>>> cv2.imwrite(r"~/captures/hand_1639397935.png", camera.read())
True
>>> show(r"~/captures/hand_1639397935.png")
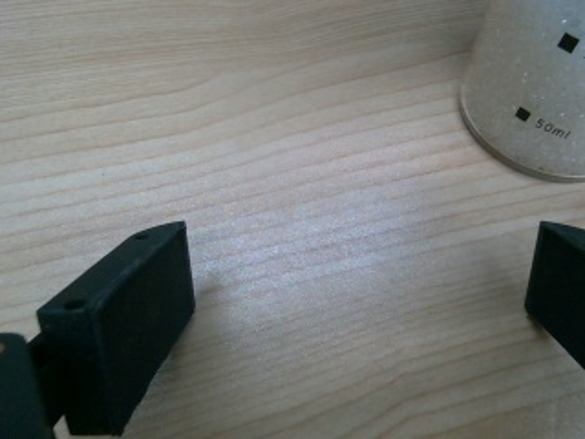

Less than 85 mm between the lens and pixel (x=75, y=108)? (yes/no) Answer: No.
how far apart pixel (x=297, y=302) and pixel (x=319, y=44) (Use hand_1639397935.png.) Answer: ~112 mm.
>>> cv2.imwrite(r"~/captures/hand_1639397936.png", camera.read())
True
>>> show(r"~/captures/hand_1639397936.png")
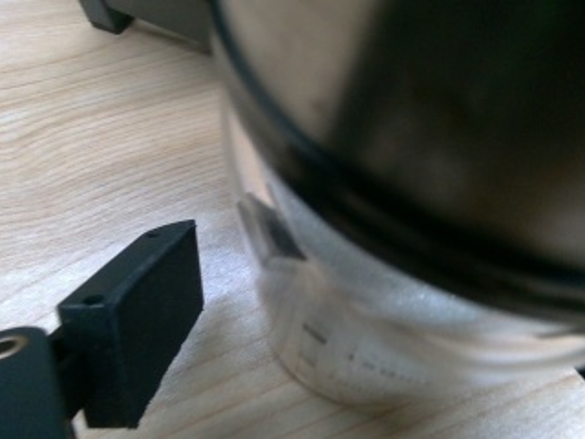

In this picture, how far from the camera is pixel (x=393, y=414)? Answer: ~112 mm.
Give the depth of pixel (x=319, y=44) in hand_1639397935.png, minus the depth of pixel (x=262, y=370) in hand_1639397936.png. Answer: 49 mm.
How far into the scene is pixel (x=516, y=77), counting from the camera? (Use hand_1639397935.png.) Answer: ~107 mm.
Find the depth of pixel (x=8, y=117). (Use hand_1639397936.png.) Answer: ~164 mm.
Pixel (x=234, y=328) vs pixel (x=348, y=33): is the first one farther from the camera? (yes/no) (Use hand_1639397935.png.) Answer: No.
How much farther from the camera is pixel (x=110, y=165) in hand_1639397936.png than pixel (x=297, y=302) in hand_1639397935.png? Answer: 41 mm.
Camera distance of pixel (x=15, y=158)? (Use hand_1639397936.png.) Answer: ~155 mm.
